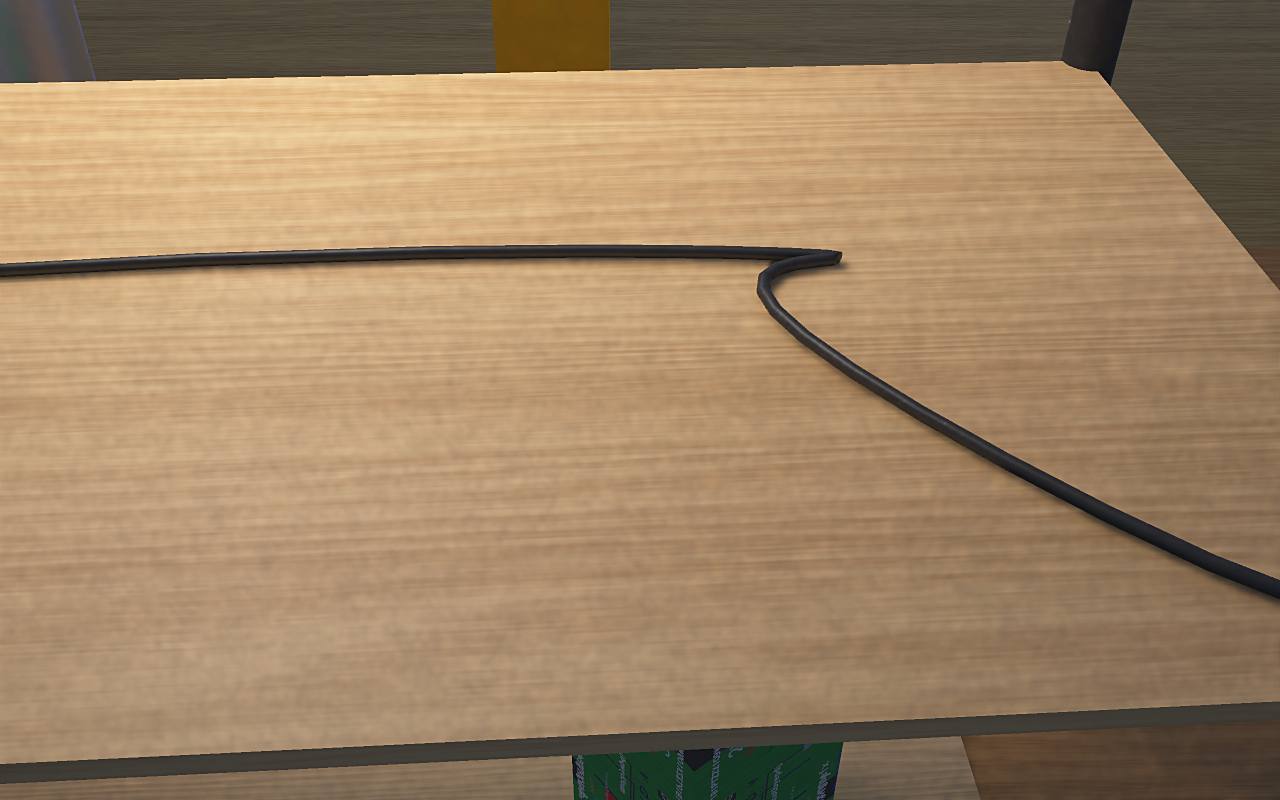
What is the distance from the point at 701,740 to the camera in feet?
0.63

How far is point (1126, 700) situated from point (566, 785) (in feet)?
1.20

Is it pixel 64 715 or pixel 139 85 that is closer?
pixel 64 715

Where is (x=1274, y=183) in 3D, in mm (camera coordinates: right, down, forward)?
(1260, -430, 2457)

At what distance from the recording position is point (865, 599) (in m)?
0.21

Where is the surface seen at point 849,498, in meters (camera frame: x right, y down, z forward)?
(0.039, 0.018, 0.232)

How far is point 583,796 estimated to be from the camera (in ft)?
1.59

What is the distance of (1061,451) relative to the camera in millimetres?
243

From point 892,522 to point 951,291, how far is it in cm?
8.0

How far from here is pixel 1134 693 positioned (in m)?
0.20

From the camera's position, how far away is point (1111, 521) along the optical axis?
8.86 inches

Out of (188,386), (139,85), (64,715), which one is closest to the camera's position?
(64,715)

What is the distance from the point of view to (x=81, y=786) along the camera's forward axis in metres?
0.52

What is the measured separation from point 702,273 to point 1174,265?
0.370ft

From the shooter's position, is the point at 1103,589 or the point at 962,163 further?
the point at 962,163

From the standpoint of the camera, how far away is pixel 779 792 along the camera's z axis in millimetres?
444

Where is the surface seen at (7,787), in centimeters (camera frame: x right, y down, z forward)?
(-26.7, 16.3, 52.2)

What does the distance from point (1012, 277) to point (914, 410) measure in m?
0.06

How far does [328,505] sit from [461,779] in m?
0.33

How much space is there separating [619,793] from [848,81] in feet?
0.86

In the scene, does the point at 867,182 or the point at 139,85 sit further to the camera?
the point at 139,85

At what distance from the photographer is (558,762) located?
0.53 m

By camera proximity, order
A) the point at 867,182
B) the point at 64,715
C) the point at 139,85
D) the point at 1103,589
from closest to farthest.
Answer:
1. the point at 64,715
2. the point at 1103,589
3. the point at 867,182
4. the point at 139,85
